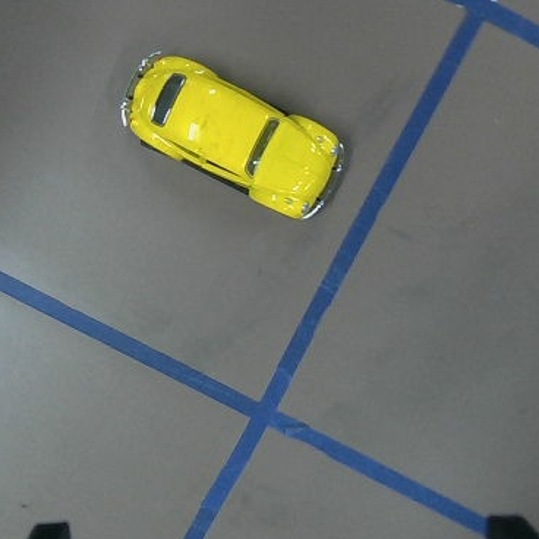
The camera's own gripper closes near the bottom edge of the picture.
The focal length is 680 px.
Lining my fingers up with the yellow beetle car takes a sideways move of 1.2 in left.
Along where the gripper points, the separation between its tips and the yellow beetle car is 6.9 in.
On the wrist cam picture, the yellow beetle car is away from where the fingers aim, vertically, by 4.8 in up.
